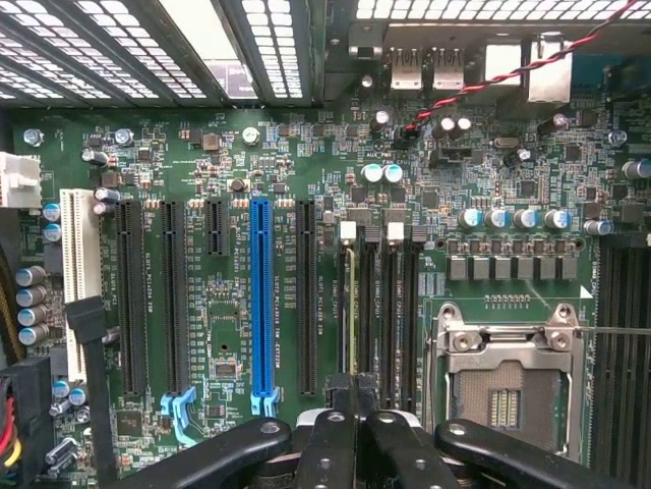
Could you check if the surface at (330, 263) is closer to the camera than 8 centimeters? True or false?
Answer:
False
Report the depth value at the surface at (231, 259). Measure in centimeters. Digits only.
Answer:
18.8
Is the open processor socket at (502, 376) located more distant from the camera compared to the surface at (24, 67)? True or false?
Answer:
True
Now find how far the open processor socket at (502, 376) is from the surface at (209, 261). Measure in centimeters. Digits only.
Answer:
15.0
Report the depth value at the motherboard at (254, 154). Measure in centimeters. Digits only.
Answer:
18.5
What's the z-distance of the surface at (202, 174) from the camera (centimeters)? Digits only.
Answer:
18.5
Report the depth value at the surface at (209, 261). Measure in centimeters. Digits only.
Answer:
18.8
